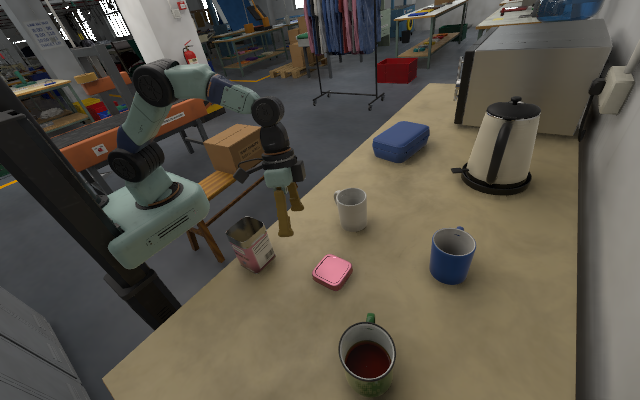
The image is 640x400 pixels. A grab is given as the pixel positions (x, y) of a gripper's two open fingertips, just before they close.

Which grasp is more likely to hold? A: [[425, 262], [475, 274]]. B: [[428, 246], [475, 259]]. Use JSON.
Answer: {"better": "B", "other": "slips"}

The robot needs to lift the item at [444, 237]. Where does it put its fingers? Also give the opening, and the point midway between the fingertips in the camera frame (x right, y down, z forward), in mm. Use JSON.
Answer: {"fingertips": [[428, 245], [476, 257]], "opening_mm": 90, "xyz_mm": [271, 107, 560]}

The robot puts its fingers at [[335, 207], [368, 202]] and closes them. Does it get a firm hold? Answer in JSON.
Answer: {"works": true}

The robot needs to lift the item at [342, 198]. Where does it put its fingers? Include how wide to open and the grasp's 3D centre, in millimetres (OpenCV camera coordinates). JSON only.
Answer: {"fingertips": [[335, 207], [368, 204]], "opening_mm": 90, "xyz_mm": [86, 16, 727]}

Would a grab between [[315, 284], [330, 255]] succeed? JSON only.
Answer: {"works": true}

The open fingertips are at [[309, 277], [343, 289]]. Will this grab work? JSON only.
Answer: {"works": true}

